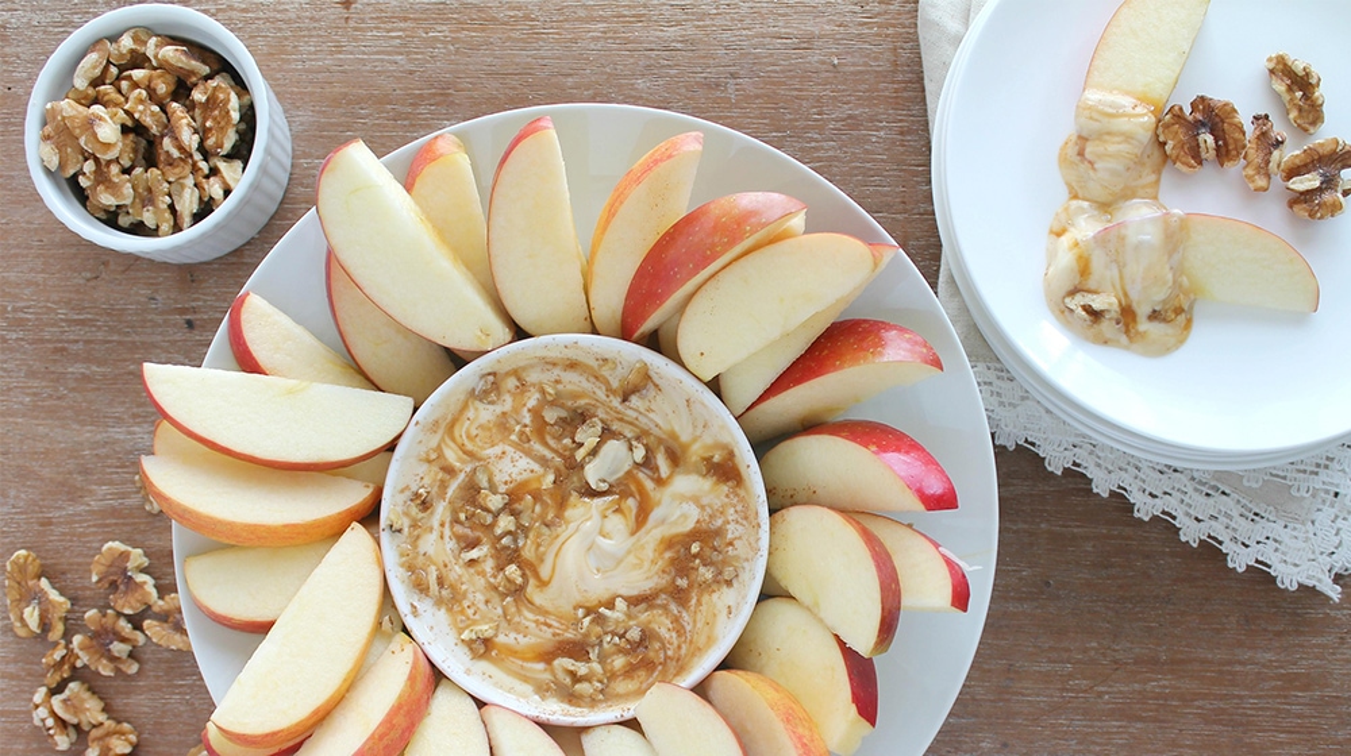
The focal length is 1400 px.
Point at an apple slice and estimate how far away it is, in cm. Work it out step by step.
Location: (277, 416)
Edge pixels: (147, 394), (401, 432)
Size in pixels = √((401 − 147)² + (432 − 394)²) = 257 px
Actual size ≈ 7.0 cm
Distance from the camera = focal length × actual size / size in pixels = 1400 × 7.0 / 257 = 38.1 cm
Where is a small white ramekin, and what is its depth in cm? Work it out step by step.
Location: (418, 467)
Edge pixels: (439, 667), (682, 370)
Size in pixels = √((682 − 439)² + (667 − 370)²) = 384 px
Actual size ≈ 10.9 cm
Distance from the camera = focal length × actual size / size in pixels = 1400 × 10.9 / 384 = 39.7 cm
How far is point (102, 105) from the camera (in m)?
0.427
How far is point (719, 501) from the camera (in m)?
0.410
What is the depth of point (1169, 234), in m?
0.410
